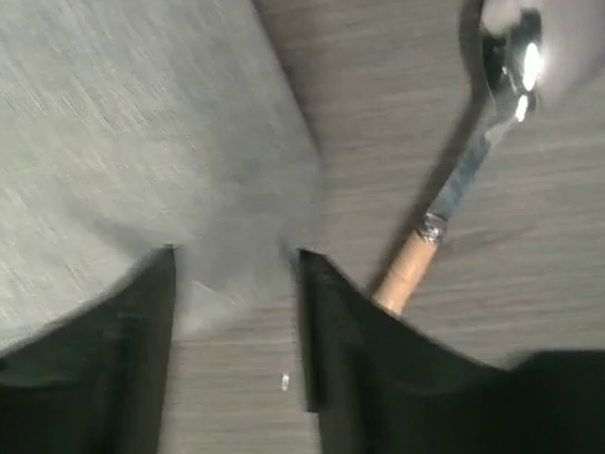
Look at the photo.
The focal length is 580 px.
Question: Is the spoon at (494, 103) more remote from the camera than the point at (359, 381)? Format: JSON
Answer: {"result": true}

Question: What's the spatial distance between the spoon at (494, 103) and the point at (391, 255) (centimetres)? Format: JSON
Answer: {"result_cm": 5.9}

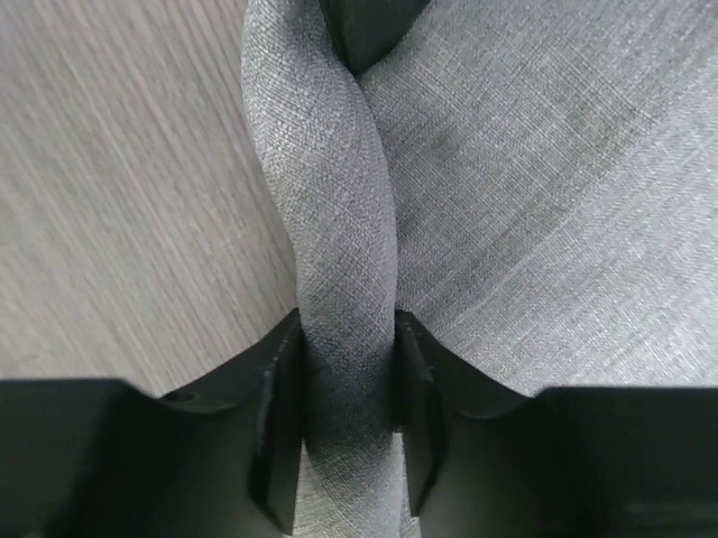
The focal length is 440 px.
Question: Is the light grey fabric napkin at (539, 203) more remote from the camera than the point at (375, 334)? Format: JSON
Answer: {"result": true}

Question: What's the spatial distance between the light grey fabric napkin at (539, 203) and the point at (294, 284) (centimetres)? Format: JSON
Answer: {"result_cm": 8.6}

